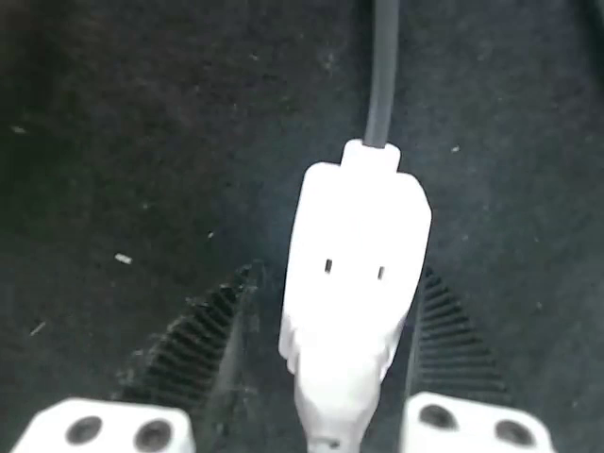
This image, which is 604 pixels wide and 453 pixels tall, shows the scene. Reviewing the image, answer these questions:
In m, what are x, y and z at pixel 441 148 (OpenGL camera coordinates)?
(0.035, 0.018, -0.104)

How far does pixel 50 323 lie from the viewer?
0.430 ft

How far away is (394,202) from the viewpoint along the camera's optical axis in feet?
0.316

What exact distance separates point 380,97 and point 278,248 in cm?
4.7

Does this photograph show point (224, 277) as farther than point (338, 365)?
Yes

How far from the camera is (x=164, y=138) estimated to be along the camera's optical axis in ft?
0.346

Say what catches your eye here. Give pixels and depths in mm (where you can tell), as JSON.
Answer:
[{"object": "white outlet socket", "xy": [354, 255], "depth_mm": 99}, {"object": "black cable", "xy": [382, 66]}]

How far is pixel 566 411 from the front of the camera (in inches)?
5.54

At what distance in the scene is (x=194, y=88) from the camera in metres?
0.100

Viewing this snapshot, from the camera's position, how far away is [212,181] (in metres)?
0.110

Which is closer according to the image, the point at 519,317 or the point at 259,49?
the point at 259,49

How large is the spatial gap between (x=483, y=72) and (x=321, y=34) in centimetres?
3.7

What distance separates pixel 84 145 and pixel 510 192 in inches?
4.23

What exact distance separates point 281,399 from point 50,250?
3.33 inches

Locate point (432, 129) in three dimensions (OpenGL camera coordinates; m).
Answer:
(0.032, 0.022, -0.102)

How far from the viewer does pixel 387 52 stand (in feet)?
0.311

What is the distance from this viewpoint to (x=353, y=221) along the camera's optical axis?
0.098 metres
